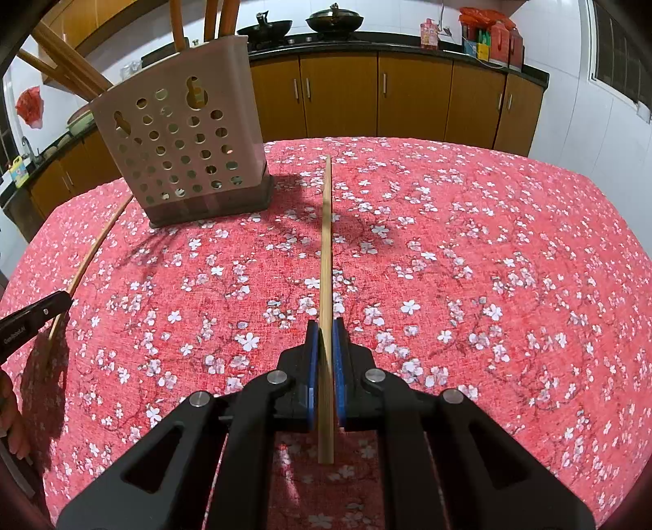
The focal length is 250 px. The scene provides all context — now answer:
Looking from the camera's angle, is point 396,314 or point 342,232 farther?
point 342,232

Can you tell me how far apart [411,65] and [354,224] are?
127.9 centimetres

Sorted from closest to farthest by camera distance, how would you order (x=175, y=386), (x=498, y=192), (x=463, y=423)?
(x=463, y=423)
(x=175, y=386)
(x=498, y=192)

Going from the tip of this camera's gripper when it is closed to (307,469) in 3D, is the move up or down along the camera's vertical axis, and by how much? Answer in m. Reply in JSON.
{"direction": "down", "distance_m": 0.055}

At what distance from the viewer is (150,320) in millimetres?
139

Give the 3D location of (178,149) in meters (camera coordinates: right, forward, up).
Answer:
(-0.112, 0.153, 0.087)

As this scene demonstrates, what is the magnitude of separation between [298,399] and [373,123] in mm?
1395

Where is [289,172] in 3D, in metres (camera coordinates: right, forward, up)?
(-0.037, 0.245, 0.095)

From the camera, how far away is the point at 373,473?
82mm

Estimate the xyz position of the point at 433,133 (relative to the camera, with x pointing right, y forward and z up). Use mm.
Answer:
(621, 1212, 755)

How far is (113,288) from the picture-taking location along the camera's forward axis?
0.522 ft

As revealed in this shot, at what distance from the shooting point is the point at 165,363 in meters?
0.120

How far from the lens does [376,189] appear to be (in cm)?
21.7

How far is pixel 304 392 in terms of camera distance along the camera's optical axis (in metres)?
0.071

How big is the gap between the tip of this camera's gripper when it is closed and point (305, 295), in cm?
2.9

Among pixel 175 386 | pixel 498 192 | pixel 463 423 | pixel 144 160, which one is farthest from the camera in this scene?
pixel 498 192

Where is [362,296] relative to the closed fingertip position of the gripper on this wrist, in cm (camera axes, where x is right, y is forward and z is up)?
(2.0, 1.6, 1.8)

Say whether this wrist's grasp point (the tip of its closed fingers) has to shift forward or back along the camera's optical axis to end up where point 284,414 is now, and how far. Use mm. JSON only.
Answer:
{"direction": "back", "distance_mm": 67}

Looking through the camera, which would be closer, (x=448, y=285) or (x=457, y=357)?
(x=457, y=357)

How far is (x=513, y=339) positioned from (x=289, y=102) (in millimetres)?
1321

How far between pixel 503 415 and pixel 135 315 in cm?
24.0

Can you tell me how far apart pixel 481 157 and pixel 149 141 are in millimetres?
371

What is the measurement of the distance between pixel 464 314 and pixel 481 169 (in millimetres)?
213

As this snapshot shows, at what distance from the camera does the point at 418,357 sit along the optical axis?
118 millimetres

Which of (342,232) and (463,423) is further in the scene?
(342,232)

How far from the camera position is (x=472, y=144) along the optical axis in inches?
48.88

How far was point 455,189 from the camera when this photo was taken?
0.709 feet
